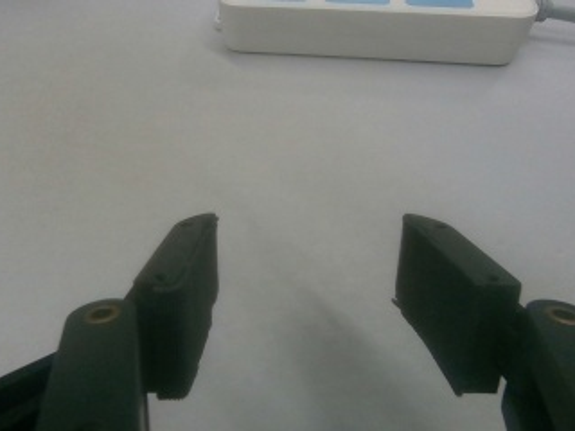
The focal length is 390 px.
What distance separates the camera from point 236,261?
0.148 meters

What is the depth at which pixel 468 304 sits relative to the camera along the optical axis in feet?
0.234

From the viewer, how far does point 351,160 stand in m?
0.178

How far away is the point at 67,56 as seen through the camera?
0.734ft

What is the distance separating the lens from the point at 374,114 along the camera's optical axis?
0.197 metres

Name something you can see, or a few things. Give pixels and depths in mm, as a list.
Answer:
- power strip (380,27): 206 mm

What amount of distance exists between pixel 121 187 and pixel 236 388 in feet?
0.324

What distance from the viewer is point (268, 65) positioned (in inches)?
8.63

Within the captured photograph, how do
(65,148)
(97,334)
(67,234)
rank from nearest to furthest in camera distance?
(97,334), (67,234), (65,148)

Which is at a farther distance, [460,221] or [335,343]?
[460,221]

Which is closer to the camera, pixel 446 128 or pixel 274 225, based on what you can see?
pixel 274 225

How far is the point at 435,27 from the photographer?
20.3 centimetres

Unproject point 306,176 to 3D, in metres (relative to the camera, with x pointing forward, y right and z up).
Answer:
(0.172, 0.008, 0.017)

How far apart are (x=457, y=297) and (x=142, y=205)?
0.129 m

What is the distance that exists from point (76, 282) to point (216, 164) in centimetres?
7.5

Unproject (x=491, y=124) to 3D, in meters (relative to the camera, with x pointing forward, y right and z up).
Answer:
(0.193, 0.099, 0.044)

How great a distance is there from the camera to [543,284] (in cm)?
14.4

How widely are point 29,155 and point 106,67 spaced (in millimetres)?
71
